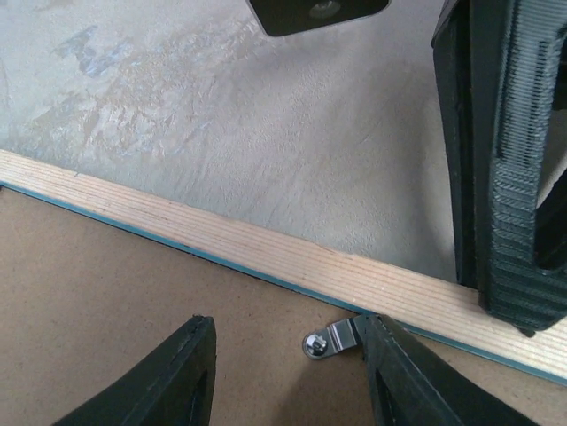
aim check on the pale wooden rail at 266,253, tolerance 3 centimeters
yes
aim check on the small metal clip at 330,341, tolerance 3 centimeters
yes
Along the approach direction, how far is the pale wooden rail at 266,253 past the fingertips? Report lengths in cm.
Estimated 2.6 centimeters.
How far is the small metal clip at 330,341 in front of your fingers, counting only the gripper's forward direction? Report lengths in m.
Estimated 0.006 meters.
